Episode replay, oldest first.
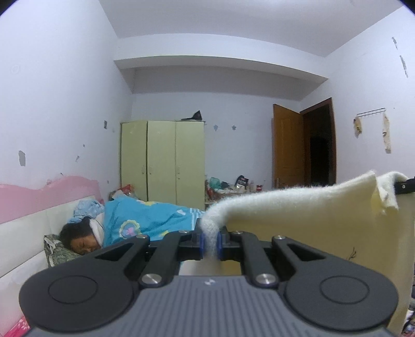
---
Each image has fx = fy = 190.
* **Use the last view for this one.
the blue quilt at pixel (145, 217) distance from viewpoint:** 0.94 meters
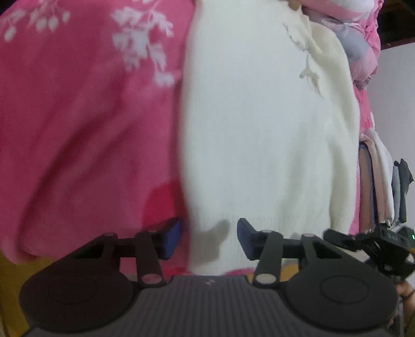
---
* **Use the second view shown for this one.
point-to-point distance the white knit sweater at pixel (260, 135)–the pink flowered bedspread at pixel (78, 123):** 0.16 meters
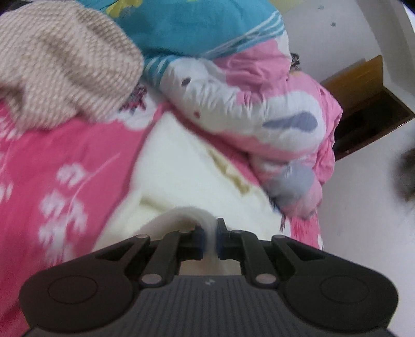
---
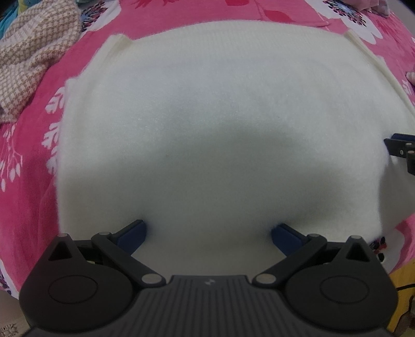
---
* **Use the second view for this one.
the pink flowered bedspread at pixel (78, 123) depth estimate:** 0.11 meters
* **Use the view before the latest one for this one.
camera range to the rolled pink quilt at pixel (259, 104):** 0.38 meters
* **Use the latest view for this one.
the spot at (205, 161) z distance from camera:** 0.14 meters
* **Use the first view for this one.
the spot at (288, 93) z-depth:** 2.71 meters
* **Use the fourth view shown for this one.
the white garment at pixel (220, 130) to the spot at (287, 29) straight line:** 0.18 meters
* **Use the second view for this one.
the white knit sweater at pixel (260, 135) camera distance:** 0.18 meters
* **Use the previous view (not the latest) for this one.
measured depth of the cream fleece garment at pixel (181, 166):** 0.37 meters
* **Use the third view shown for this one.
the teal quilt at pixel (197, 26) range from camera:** 0.34 meters
